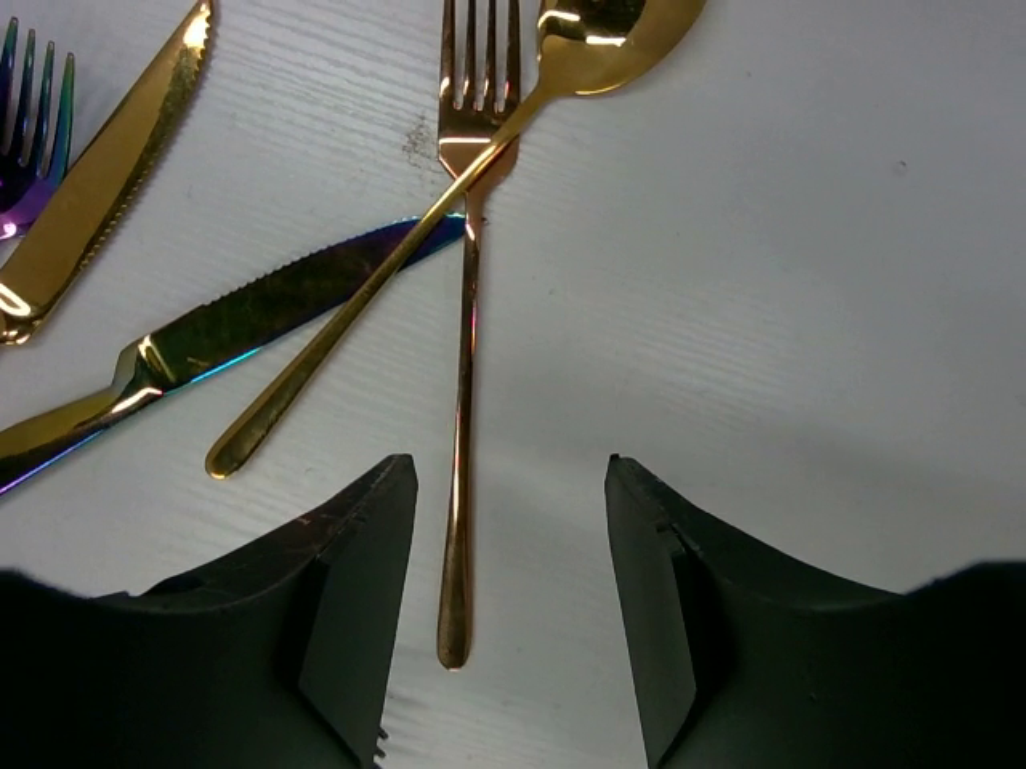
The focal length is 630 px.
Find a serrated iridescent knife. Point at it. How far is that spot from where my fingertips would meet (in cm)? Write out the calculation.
Where the fingertips would meet: at (507, 470), depth ≈ 14.9 cm
Serrated iridescent knife: at (105, 177), depth ≈ 18.2 cm
Forward = object depth − fingertip depth = 18.2 − 14.9 = 3.3 cm
Right of the fingertips ≈ -11.7 cm
Down from the fingertips ≈ -8.0 cm
Distance = √(forward² + right² + down²) = √(3.3² + (-11.7)² + (-8.0)²) = 14.6 cm
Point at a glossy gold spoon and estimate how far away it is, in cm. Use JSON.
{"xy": [597, 44], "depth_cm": 17.5}
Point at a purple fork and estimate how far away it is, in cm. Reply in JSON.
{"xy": [29, 180], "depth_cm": 18.1}
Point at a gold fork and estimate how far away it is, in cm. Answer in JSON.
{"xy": [472, 112], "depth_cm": 18.0}
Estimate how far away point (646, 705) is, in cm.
10.5
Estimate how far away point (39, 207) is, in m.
0.182
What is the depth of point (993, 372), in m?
0.192
